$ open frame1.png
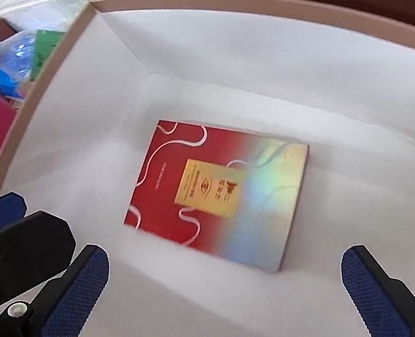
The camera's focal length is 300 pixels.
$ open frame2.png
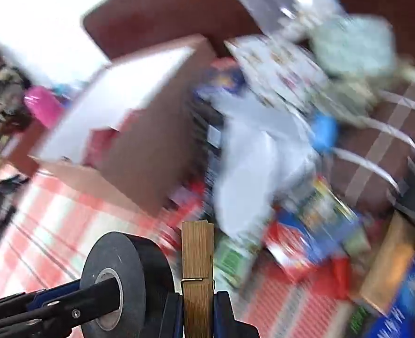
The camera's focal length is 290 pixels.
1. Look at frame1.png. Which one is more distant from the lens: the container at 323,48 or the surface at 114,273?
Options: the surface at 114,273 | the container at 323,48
the surface at 114,273
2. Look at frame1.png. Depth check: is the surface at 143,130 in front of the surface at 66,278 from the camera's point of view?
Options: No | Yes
No
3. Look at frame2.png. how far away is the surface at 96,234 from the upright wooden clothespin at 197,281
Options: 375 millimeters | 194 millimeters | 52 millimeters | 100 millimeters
375 millimeters
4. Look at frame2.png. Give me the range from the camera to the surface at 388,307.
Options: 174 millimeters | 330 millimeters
174 millimeters
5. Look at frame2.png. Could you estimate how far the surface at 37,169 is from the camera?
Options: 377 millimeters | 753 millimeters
753 millimeters
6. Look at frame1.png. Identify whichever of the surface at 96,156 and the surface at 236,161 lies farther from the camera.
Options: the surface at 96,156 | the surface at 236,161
the surface at 96,156
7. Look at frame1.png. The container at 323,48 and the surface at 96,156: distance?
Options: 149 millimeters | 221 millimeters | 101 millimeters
221 millimeters
